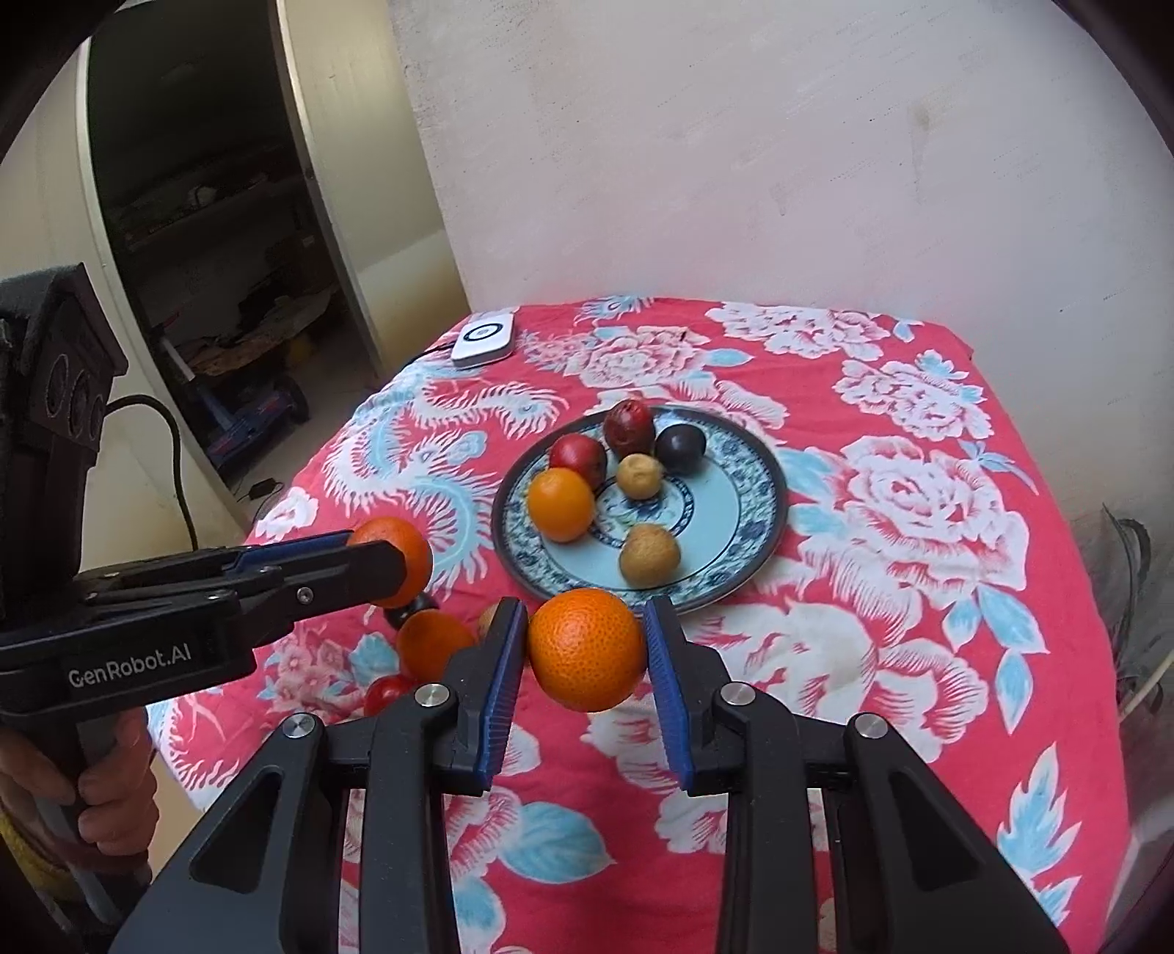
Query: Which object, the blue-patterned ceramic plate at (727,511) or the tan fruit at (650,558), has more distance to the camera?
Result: blue-patterned ceramic plate
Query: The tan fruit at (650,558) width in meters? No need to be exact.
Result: 0.02
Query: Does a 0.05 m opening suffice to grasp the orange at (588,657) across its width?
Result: Yes.
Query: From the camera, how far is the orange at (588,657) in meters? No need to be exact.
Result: 0.10
